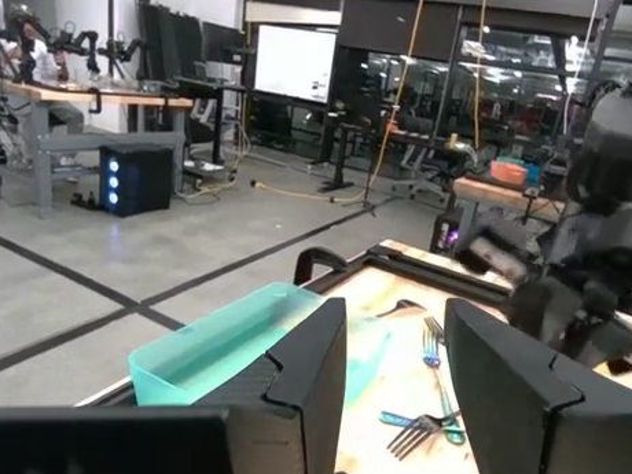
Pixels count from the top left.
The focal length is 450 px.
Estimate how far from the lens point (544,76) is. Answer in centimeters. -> 383.5
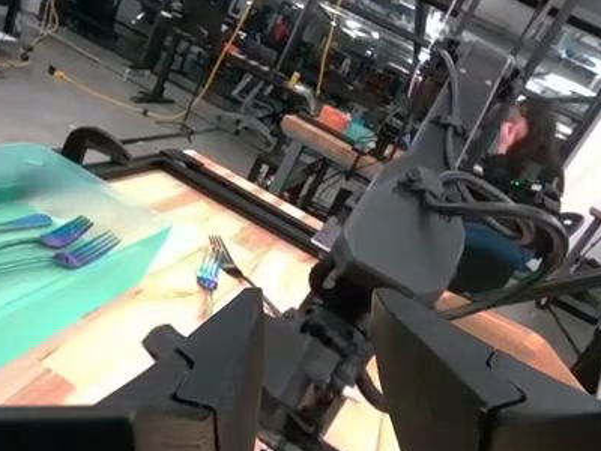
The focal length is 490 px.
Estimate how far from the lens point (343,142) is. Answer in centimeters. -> 205.8
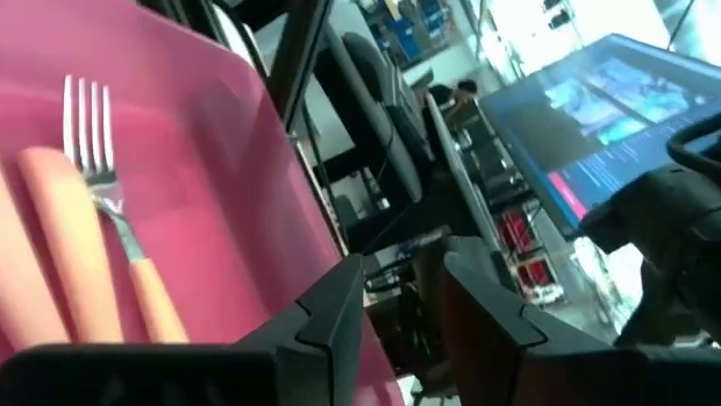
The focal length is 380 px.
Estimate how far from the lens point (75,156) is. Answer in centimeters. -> 18.2
